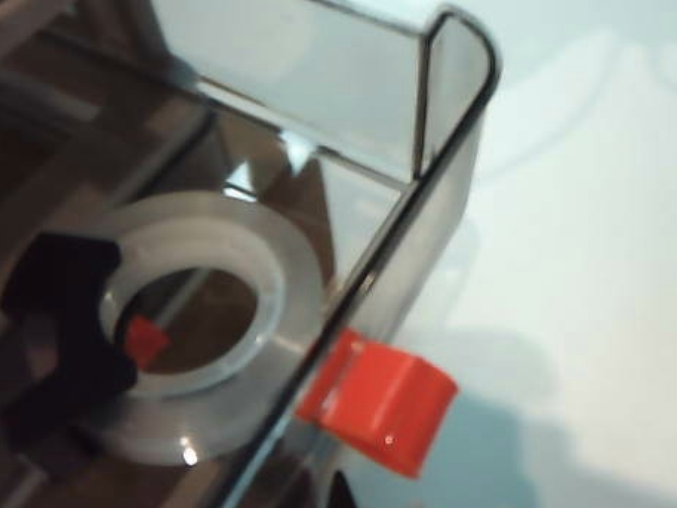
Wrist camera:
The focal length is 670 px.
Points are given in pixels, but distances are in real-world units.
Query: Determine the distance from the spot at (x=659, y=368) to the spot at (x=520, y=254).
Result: 7.7cm.
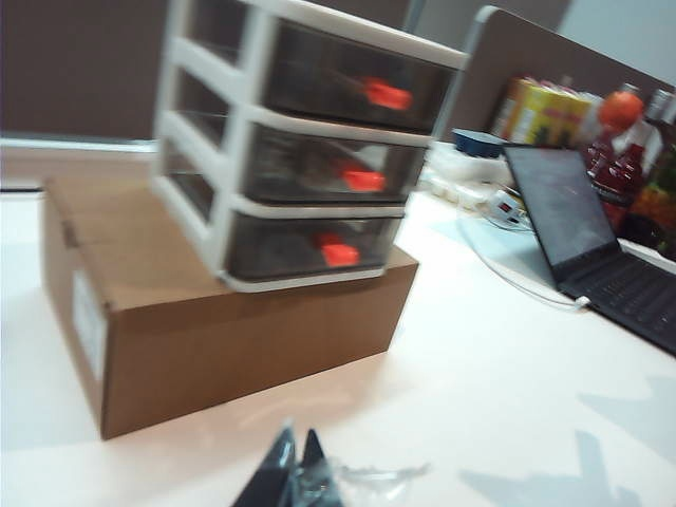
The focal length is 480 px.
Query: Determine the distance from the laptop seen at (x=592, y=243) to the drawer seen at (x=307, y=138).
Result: 65.8cm.
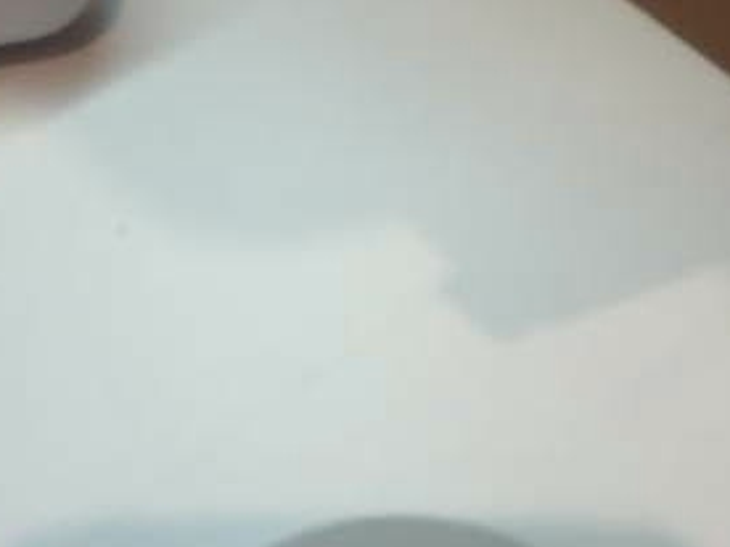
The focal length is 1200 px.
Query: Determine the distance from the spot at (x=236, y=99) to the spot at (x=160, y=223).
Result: 2.1cm.
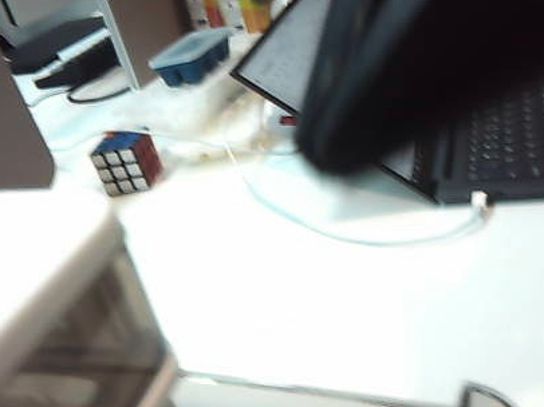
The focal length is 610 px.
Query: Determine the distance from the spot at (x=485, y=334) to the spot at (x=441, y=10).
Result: 36.4cm.
